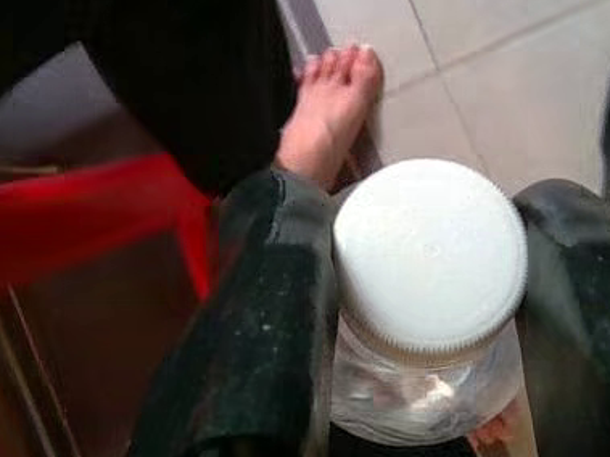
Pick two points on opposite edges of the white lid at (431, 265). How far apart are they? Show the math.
True size ≈ 2.7 cm
Edges: (421, 159), (441, 359)
Size in pixels = √((441 - 421)² + (359 - 159)²) = 201 px
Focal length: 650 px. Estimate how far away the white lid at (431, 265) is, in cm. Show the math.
Distance from the camera = focal length × true size / size in pixels = 650 × 2.7 / 201 = 8.7 cm
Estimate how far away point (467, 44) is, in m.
0.646
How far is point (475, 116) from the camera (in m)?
0.654
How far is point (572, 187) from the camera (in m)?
0.094
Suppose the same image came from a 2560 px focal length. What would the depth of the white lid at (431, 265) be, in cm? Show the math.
Distance from the camera = focal length × true size / size in pixels = 2560 × 2.7 / 201 = 34.4 cm
